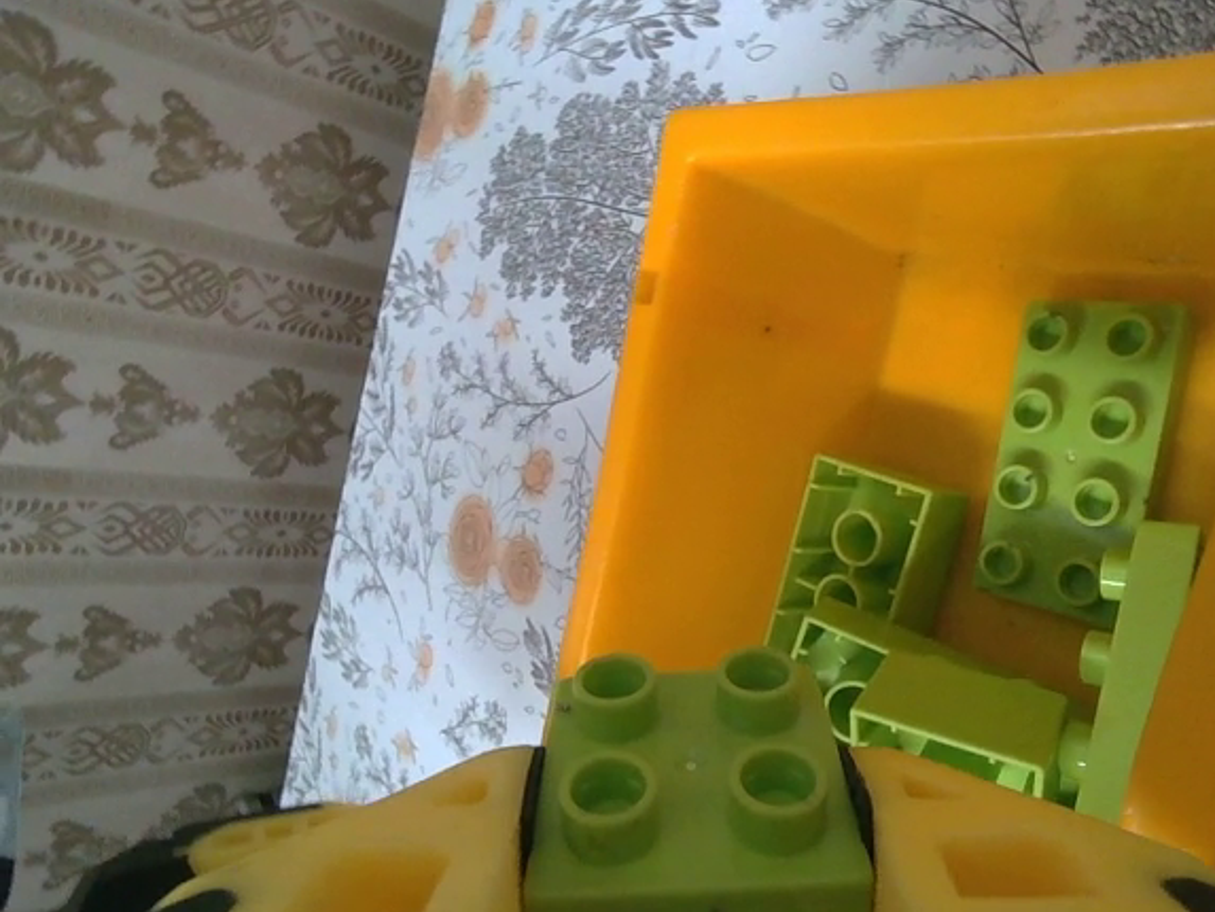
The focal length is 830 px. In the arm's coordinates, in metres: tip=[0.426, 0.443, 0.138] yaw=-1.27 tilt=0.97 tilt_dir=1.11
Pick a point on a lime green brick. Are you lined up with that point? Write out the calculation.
Lime green brick: at (700, 855)
Spot straight below the gripper: (950, 736)
Offset right in the picture ≈ 0.014 m, ignoring height (the point only appears left of the landing spot because of the viewpoint)
Offset up in the picture ≈ -0.001 m
Picture right, in the arm's axes = (cos(yaw), sin(yaw)) = (cos(-1.27), sin(-1.27)) = (0.296, -0.955)
Picture up, in the arm's axes = (-sin(yaw), cos(yaw)) = (0.955, 0.296)
Move = offset right × picture right + offset up × picture up = 0.014 × (0.296, -0.955) + (-0.001) × (0.955, 0.296) = (0.003, -0.014) m
Goal = tip + move = (0.426, 0.443) + (0.003, -0.014) = (0.429, 0.429) m
Distance to move = √(0.003² + (-0.014)²) = 0.014 m
Lined up (within 0.02 m)? 0.014 < 0.02, so yes
